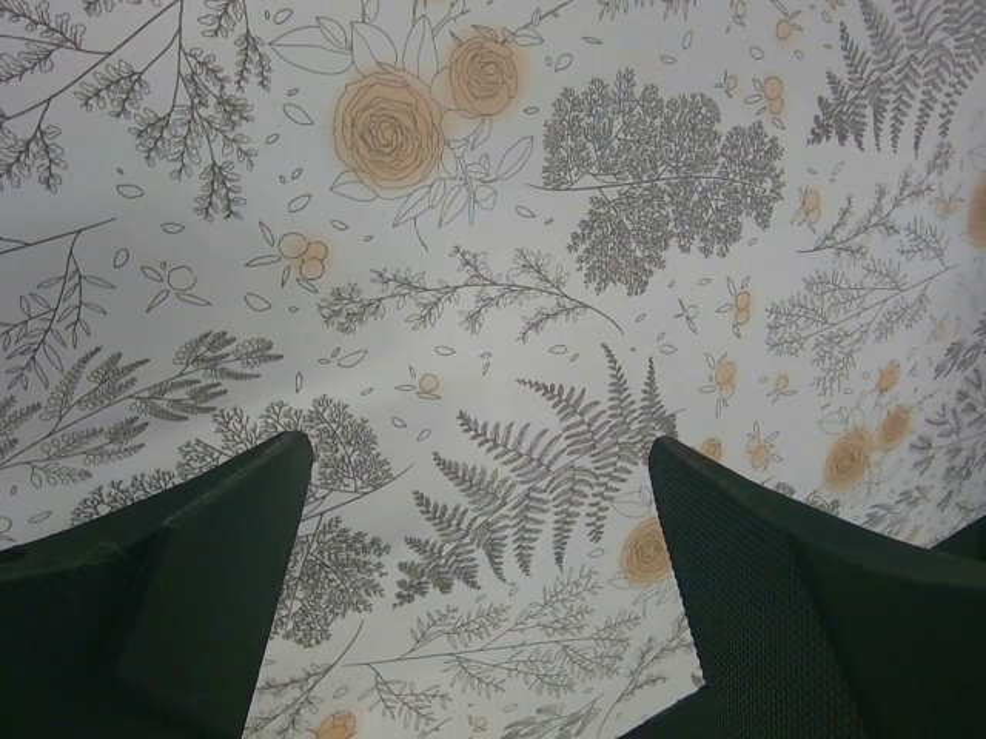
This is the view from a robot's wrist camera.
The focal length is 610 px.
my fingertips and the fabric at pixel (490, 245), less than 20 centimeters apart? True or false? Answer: True
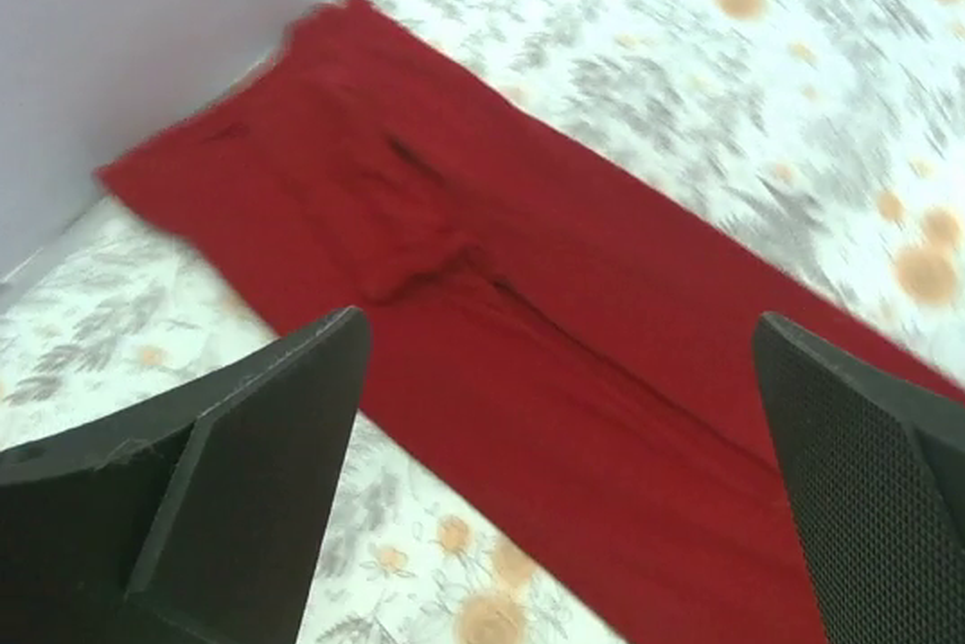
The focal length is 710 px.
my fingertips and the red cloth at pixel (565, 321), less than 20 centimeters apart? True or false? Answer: False
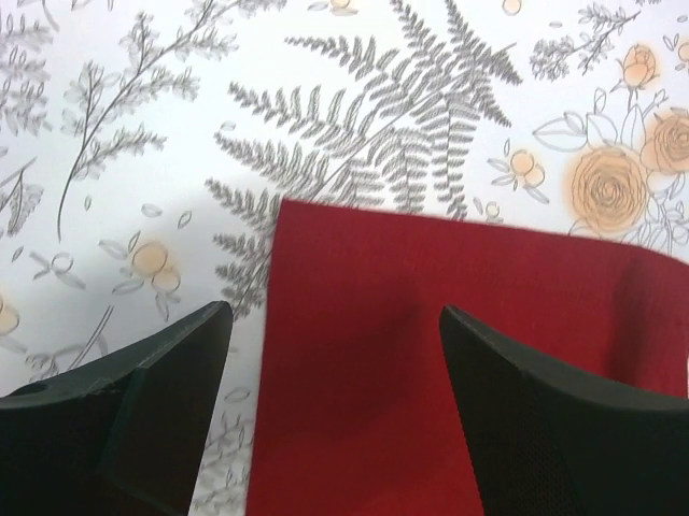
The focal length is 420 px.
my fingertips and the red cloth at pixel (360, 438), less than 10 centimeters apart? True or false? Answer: True
